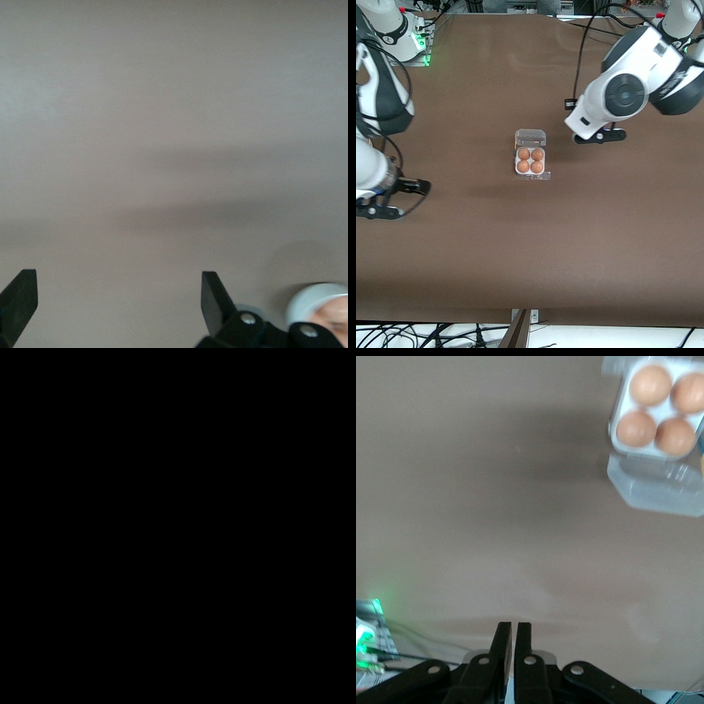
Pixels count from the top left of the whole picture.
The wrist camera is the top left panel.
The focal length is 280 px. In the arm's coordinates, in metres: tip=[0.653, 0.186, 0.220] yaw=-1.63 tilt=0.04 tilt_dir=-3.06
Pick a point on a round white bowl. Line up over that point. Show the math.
Round white bowl: pixel (333, 301)
Where the gripper would land: (129, 192)
Offset right in the picture ≈ 0.269 m
Offset up in the picture ≈ -0.143 m
Picture right, in the arm's axes = (cos(yaw), sin(yaw)) = (cos(-1.63), sin(-1.63)) = (-0.059, -0.998)
Picture up, in the arm's axes = (-sin(yaw), cos(yaw)) = (0.998, -0.059)
Move = offset right × picture right + offset up × picture up = 0.269 × (-0.059, -0.998) + (-0.143) × (0.998, -0.059) = (-0.159, -0.260) m
Target = tip + move = (0.653, 0.186) + (-0.159, -0.260) = (0.494, -0.074) m
Length of the move = √((-0.159)² + (-0.260)²) = 0.305 m
Lined up to begin with (within 0.02 m)? 0.305 ≥ 0.02, so no
